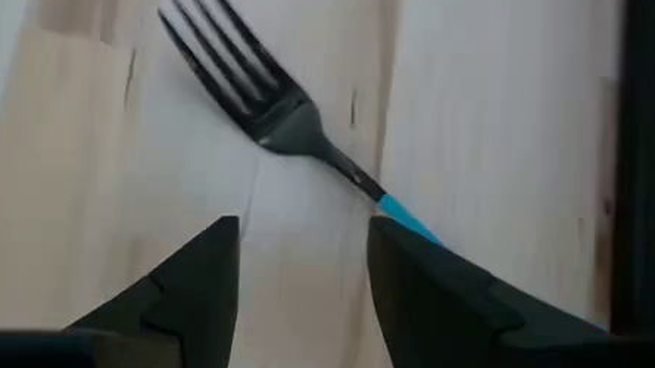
For the fingers to line up with the teal-handled fork at column 268, row 109, the hand should shift 0.008 m to the left.
To bring the jaws onto the teal-handled fork at column 268, row 109 vertically in the wrist view, the gripper should travel 0.012 m up.
Counting only the direction the gripper points, the teal-handled fork at column 268, row 109 is ahead of the jaw tips by 0.066 m.
